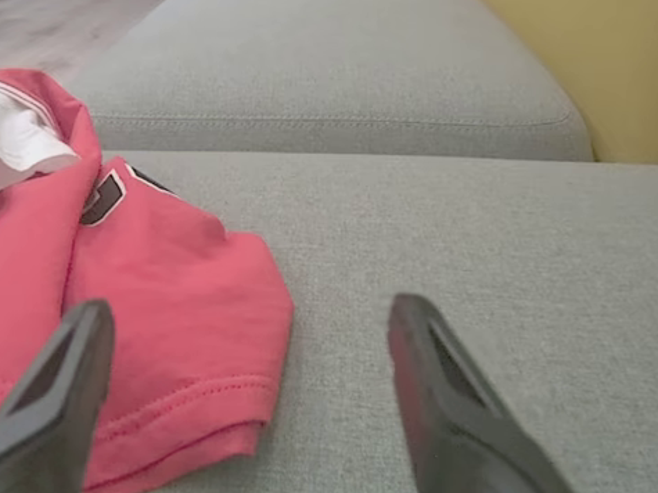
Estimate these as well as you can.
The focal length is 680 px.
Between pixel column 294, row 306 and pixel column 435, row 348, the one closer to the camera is pixel column 435, row 348.
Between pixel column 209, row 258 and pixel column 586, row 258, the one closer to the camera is pixel column 209, row 258.
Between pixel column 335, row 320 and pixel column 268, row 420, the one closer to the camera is pixel column 268, row 420.
